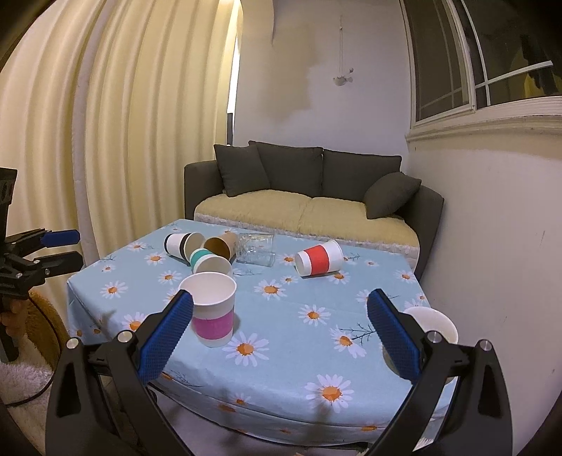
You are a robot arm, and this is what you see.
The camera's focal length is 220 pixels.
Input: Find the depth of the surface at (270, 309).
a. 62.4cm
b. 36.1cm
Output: b. 36.1cm
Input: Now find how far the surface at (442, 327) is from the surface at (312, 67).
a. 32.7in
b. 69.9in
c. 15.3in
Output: b. 69.9in
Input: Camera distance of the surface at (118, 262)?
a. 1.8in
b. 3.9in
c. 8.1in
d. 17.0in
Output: d. 17.0in
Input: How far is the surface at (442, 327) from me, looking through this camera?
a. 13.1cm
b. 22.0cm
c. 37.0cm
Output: b. 22.0cm
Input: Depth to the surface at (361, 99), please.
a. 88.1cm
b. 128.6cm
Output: b. 128.6cm
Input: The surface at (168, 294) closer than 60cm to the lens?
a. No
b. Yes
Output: b. Yes
